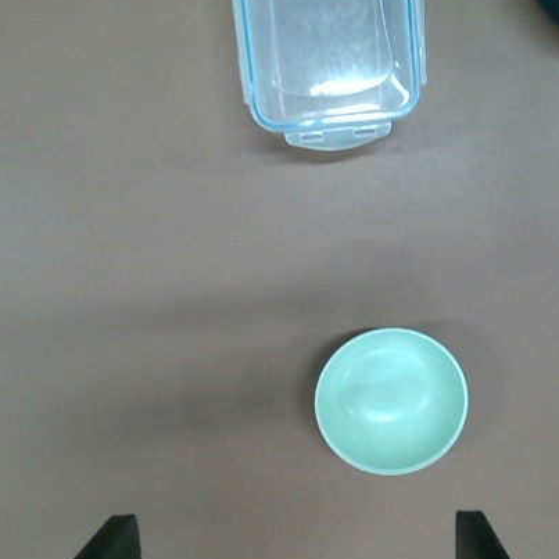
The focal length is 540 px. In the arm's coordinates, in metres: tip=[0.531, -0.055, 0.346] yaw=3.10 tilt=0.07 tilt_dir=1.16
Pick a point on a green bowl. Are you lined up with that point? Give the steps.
Green bowl: at (389, 400)
Spot straight below the gripper: (327, 324)
Error right in the image ≈ 0.057 m
Error up in the image ≈ -0.073 m
Image right, in the arm's axes = (cos(yaw), sin(yaw)) = (cos(3.10), sin(3.10)) = (-0.999, 0.042)
Image up, in the arm's axes = (-sin(yaw), cos(yaw)) = (-0.042, -0.999)
Move = error right × image right + error up × image up = 0.057 × (-0.999, 0.042) + (-0.073) × (-0.042, -0.999) = (-0.054, 0.075) m
Target = tip + move = (0.531, -0.055) + (-0.054, 0.075) = (0.477, 0.020) m
Distance to move = √((-0.054)² + 0.075²) = 0.092 m
Lined up (within 0.02 m)? 0.092 ≥ 0.02, so no
